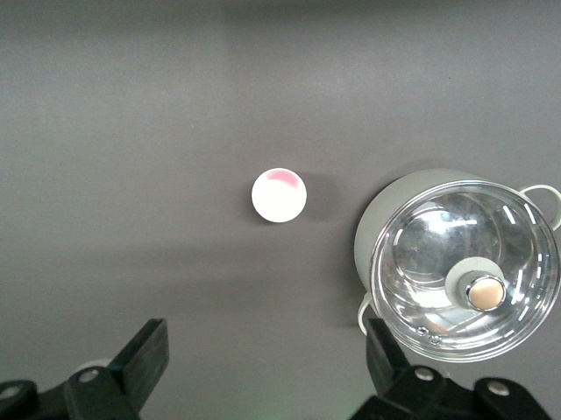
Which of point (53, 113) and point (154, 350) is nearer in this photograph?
point (154, 350)

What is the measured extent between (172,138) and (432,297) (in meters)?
0.483

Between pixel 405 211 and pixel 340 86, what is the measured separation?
0.222m

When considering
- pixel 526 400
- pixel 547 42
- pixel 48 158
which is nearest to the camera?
pixel 526 400

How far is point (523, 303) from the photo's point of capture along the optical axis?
0.466 meters

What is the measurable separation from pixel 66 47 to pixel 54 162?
0.182m

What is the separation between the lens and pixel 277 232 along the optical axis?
0.571m

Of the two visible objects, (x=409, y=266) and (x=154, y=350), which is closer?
(x=154, y=350)

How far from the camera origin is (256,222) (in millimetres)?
569

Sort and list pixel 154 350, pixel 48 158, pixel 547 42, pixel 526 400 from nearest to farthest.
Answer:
pixel 526 400 → pixel 154 350 → pixel 547 42 → pixel 48 158

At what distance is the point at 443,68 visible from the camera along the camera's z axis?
50.9 cm

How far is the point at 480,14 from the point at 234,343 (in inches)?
26.11

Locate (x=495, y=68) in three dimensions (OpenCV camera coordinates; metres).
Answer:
(0.321, -0.216, 0.506)

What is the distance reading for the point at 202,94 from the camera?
1.737ft

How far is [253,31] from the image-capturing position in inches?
19.99

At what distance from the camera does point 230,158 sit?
1.799 ft

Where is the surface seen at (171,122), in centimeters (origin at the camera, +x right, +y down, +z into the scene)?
(-17.8, -14.1, 53.9)

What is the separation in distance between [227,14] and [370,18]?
21.3cm

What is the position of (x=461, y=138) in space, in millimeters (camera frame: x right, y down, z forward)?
(281, -114, 529)

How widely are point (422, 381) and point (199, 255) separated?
1.702 ft

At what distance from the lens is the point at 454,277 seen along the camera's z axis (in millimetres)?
411

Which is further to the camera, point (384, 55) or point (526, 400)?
point (384, 55)

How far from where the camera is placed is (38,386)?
64.5 cm
